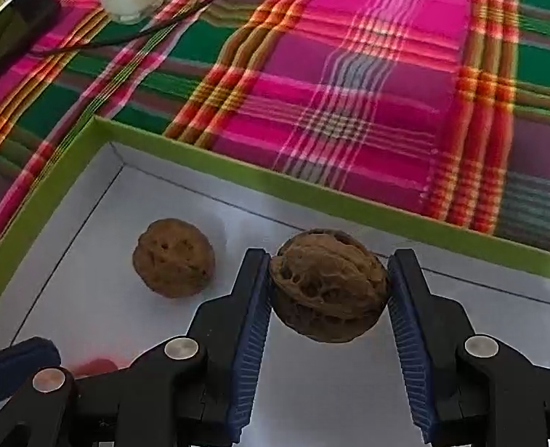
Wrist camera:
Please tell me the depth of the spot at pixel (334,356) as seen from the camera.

15.0 cm

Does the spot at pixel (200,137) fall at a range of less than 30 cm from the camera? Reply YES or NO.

YES

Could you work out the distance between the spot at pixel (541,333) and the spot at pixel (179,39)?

24.5 cm

